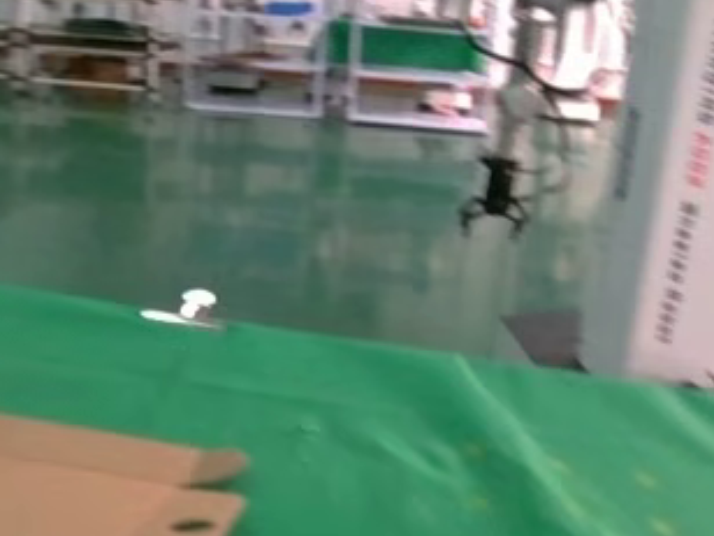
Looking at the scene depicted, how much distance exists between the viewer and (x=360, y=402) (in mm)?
704

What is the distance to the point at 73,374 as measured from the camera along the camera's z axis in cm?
69.4

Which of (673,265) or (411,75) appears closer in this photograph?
(673,265)

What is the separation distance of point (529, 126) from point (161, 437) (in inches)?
61.95

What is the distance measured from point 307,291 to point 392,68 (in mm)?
2728

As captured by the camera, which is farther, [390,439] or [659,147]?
[659,147]

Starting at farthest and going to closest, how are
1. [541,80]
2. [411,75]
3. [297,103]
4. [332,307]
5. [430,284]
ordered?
1. [297,103]
2. [411,75]
3. [430,284]
4. [332,307]
5. [541,80]

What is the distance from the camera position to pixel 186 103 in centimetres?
577.5

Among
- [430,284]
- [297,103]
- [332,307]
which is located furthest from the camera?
[297,103]

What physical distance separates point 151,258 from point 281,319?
64.9 cm

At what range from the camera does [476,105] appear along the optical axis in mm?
5657

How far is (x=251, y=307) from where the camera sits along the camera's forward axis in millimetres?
2872

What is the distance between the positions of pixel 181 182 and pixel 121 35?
2.010 meters

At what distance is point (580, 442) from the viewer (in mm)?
683

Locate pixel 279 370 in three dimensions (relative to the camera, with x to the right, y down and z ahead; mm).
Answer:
(-65, 83, 743)

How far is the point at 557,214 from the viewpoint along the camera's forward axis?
13.760 ft

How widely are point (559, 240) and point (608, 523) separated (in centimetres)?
333.8

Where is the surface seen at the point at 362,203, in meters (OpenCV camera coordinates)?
(0.018, -0.297, 4.164)

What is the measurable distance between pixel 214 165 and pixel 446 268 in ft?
5.263

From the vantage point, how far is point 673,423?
728 millimetres

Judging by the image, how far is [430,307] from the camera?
3.015 meters

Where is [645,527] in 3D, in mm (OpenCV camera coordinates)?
(178, 161, 586)

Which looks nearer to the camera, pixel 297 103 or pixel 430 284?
pixel 430 284
